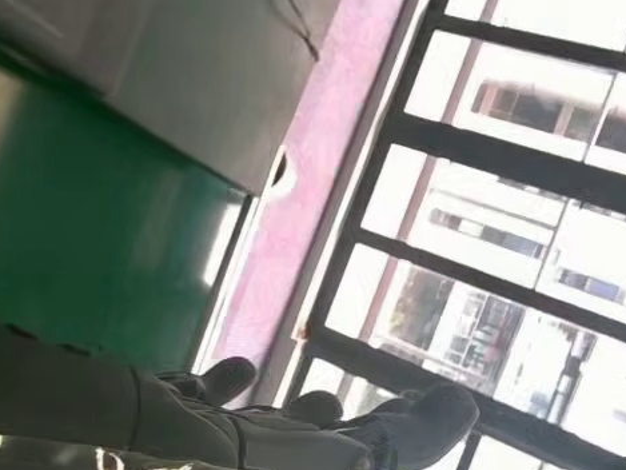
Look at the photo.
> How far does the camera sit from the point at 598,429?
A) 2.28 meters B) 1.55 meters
A
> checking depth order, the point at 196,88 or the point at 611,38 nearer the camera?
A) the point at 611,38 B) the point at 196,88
B
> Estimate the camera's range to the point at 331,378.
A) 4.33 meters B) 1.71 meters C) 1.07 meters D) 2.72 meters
D
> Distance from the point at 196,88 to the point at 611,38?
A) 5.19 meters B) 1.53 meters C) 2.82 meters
C
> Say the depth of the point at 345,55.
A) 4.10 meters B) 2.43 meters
B
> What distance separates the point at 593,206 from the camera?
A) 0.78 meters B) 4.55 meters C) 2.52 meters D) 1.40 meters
C
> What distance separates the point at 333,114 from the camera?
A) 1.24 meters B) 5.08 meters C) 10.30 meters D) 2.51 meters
D
